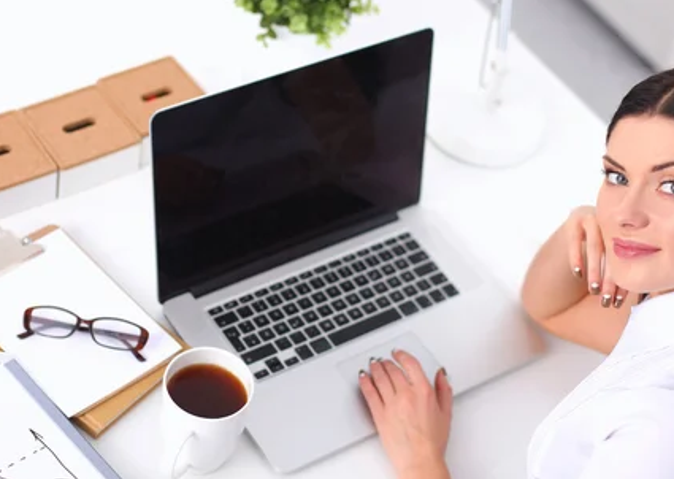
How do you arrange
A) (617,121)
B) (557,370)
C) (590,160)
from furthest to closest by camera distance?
(590,160) → (557,370) → (617,121)

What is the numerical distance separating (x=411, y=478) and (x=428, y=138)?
1.89 ft

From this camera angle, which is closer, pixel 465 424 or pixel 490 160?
pixel 465 424

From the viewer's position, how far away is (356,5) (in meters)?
1.47

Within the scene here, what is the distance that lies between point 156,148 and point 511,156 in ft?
1.89

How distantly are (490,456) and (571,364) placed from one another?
0.18 m

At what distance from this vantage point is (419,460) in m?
1.14

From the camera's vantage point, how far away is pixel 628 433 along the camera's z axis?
0.96 meters

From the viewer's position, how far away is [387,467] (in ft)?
3.86

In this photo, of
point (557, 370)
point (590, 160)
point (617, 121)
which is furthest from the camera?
point (590, 160)

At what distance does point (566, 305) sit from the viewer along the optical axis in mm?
1305

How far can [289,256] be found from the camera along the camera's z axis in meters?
1.33

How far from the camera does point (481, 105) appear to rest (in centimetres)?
155

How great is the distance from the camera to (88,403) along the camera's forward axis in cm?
117

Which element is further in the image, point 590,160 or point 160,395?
point 590,160

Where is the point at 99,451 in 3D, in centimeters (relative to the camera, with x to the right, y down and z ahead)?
(-26, 23, 115)

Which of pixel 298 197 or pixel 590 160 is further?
pixel 590 160

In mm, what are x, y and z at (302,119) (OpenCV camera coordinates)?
(-41, -142, 1259)

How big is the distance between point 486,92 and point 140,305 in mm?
595

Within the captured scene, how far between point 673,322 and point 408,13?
2.71 feet

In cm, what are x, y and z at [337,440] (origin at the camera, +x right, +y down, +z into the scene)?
(0, 22, 118)

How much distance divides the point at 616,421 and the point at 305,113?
1.68ft

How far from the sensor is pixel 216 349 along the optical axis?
1.11 meters
